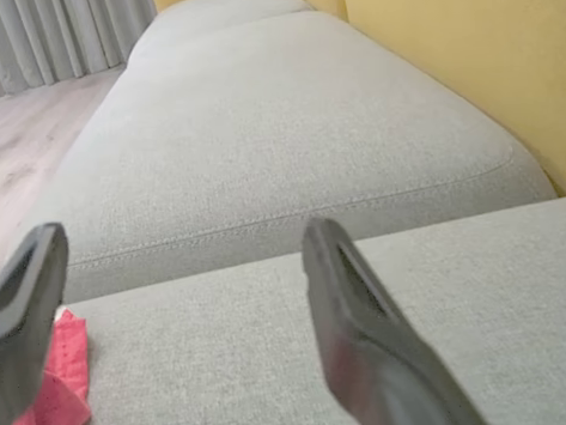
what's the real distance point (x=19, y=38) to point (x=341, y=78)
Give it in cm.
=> 317.7
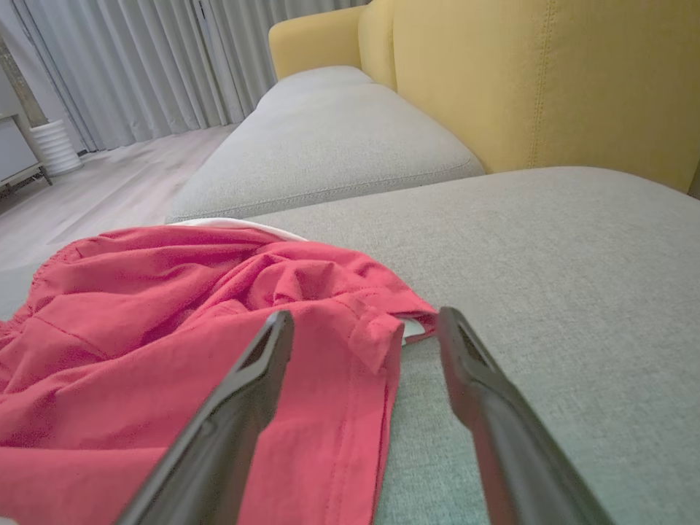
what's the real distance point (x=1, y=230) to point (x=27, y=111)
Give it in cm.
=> 131.3
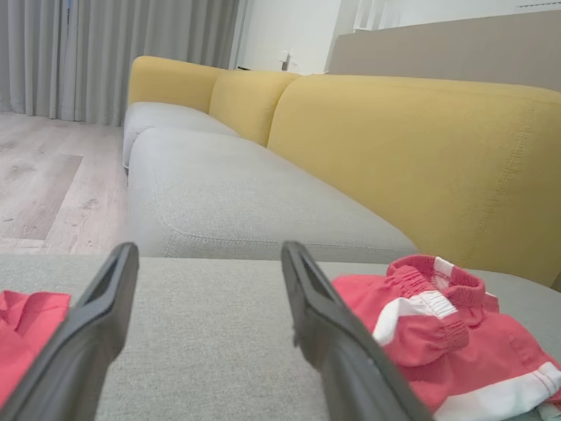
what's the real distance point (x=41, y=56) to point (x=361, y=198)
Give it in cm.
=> 317.6
